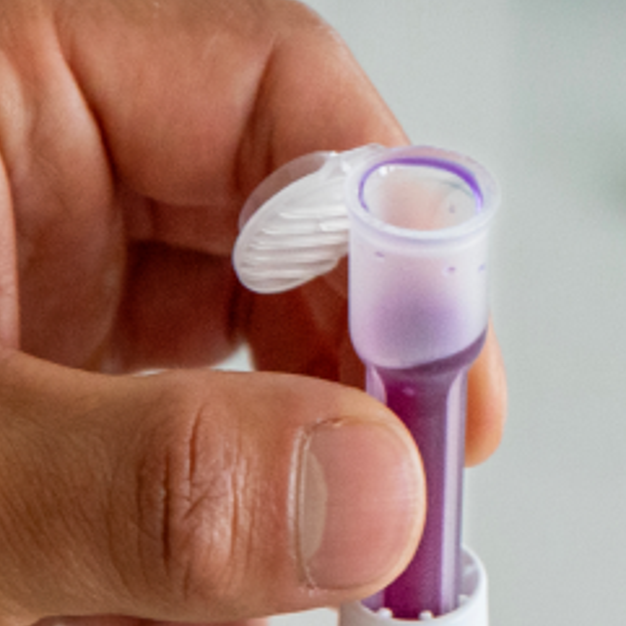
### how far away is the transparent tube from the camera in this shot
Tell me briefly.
About 35.7 centimetres.

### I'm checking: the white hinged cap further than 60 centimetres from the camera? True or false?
False.

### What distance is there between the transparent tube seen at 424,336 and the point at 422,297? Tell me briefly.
The distance is about 0.6 centimetres.

